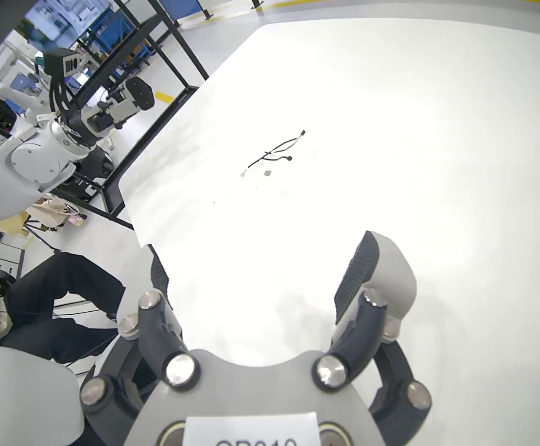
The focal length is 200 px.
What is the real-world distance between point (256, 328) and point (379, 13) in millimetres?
2013

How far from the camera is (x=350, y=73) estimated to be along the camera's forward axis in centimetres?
31.1

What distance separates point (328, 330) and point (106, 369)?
0.555ft

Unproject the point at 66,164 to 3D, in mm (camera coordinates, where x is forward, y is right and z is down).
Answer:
(370, -382, -106)

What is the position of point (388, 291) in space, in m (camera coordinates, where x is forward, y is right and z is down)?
(0.075, 0.047, 0.027)

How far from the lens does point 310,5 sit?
1.729 meters

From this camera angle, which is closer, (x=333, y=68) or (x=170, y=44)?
(x=333, y=68)

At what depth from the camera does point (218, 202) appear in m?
0.322

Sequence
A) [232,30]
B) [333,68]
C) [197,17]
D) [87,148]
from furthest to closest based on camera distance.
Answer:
1. [197,17]
2. [232,30]
3. [87,148]
4. [333,68]

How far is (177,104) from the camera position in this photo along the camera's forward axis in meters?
1.061

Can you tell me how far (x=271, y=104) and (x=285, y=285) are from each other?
32.2cm

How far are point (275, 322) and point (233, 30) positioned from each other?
3.195m

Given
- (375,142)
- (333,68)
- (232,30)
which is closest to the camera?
(375,142)

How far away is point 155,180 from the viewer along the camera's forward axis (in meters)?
0.442

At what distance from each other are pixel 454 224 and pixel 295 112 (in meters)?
0.269

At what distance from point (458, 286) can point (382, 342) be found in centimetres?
13.4

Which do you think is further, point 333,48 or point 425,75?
point 333,48

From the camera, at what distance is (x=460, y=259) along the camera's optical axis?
0.158 meters

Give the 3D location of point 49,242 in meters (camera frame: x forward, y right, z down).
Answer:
(1.997, -2.244, 0.234)

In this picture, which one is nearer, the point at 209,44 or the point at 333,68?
the point at 333,68

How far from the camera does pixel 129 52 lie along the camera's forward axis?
0.718 meters

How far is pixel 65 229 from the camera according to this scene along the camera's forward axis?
6.476 ft

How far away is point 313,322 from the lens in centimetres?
19.0
